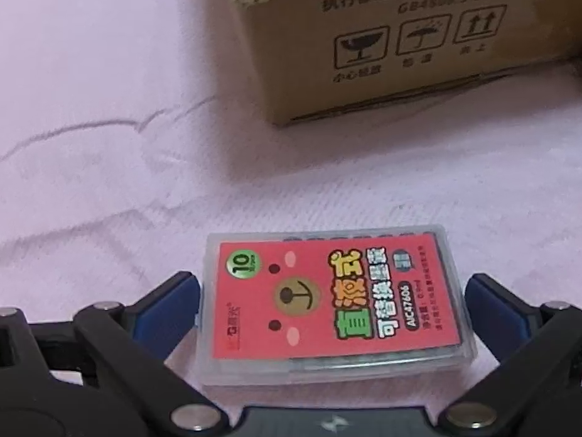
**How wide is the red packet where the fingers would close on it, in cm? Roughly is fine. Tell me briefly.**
I'd put it at 5 centimeters.

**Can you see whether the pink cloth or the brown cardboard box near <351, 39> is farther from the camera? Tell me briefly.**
The pink cloth is the farther one.

